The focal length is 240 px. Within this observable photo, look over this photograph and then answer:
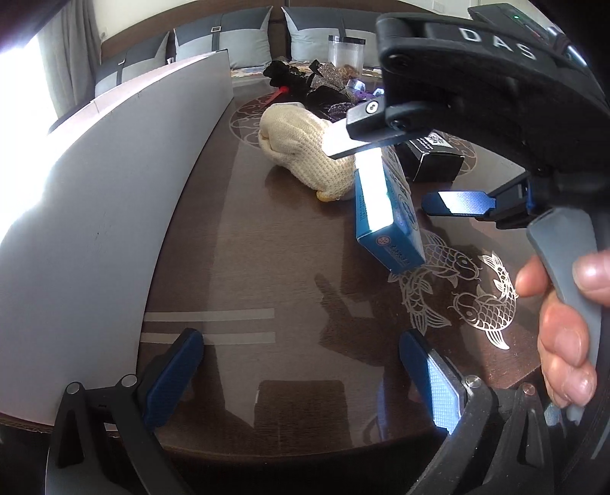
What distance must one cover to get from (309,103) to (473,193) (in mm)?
203

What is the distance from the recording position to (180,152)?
0.556ft

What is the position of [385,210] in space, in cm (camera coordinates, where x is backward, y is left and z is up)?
(-10.3, -4.1, 2.5)

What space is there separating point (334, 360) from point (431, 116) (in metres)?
0.11

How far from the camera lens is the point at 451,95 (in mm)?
40

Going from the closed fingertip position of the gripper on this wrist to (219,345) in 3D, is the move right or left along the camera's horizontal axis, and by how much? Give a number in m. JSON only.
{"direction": "left", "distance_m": 0.041}

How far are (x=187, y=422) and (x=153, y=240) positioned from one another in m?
0.11

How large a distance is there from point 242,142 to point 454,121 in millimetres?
224

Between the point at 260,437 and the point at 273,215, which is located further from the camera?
the point at 273,215

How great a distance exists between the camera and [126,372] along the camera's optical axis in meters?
0.09

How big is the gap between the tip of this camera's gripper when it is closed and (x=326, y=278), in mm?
31

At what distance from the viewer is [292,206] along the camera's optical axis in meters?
0.17

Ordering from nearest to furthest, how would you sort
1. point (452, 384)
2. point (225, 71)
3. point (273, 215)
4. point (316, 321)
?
point (452, 384)
point (316, 321)
point (273, 215)
point (225, 71)

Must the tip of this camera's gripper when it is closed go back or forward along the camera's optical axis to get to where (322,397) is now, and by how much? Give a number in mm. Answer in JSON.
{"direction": "back", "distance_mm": 33}

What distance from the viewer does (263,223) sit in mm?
156

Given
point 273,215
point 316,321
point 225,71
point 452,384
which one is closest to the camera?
point 452,384

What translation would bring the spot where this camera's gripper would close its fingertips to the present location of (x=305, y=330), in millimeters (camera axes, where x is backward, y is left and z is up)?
(15, -4, 1)

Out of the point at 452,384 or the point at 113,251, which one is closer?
the point at 452,384

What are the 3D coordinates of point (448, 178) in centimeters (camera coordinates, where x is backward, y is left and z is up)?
(-18.4, -14.5, 8.3)

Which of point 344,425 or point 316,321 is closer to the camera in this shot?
point 344,425

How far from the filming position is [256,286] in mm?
130

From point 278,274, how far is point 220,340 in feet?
0.16

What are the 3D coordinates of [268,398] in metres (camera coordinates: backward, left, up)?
(-0.097, 0.014, -0.063)

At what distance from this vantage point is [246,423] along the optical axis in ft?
0.29

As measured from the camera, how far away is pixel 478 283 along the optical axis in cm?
12.7

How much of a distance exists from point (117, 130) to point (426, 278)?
0.20 meters

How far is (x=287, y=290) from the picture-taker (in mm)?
129
